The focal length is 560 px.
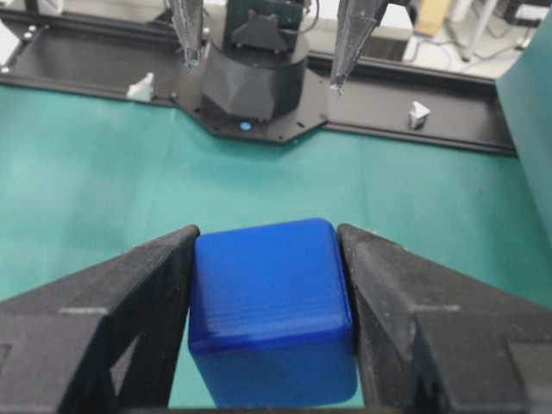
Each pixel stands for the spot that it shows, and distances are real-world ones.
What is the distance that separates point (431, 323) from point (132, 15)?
0.763 m

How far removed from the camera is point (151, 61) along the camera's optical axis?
27.96 inches

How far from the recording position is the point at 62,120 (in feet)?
2.034

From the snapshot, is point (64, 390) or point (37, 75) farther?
point (37, 75)

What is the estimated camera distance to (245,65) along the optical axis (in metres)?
0.602

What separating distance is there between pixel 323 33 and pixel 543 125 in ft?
1.163

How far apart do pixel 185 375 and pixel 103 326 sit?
39.1 centimetres

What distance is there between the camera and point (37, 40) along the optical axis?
70.1 centimetres

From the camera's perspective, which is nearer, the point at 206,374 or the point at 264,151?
the point at 206,374

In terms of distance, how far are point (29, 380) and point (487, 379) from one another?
0.210 feet

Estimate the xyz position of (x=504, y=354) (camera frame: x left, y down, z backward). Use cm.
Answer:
(-3.3, 2.0, -7.9)

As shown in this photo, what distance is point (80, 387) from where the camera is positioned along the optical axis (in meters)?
0.080

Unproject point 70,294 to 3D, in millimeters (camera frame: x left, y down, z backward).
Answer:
(34, 14, -96)

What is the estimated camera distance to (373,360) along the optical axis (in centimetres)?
12.1

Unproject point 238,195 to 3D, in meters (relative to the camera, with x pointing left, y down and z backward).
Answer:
(0.035, -0.021, -0.592)

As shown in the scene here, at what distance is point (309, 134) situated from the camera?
0.669m

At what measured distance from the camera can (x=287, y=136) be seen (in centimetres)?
63.7

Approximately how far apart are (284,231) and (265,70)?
0.490 meters

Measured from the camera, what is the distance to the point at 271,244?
14.0cm

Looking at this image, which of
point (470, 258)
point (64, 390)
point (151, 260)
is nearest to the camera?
point (64, 390)

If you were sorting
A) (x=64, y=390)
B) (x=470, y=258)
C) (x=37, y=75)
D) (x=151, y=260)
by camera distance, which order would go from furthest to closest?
1. (x=37, y=75)
2. (x=470, y=258)
3. (x=151, y=260)
4. (x=64, y=390)

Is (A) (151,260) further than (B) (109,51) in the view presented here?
No

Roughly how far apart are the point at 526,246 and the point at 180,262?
22.30 inches
